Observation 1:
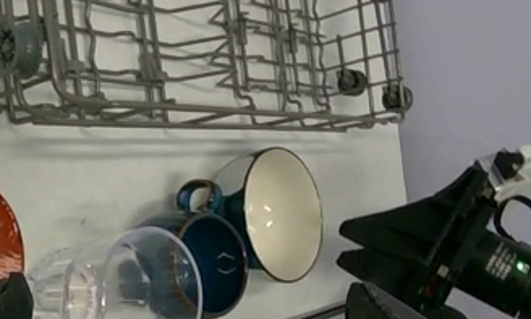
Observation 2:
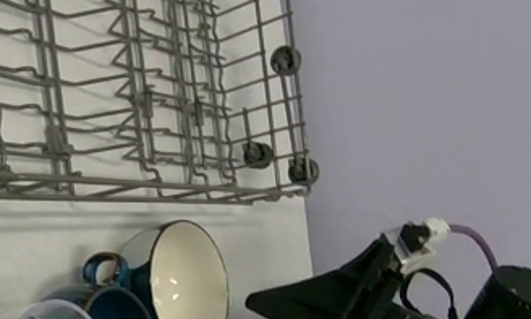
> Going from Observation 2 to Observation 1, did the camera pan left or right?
Left.
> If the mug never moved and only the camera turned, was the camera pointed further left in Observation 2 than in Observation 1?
No.
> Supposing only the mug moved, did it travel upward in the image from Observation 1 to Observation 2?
No.
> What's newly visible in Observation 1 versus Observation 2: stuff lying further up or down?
Down.
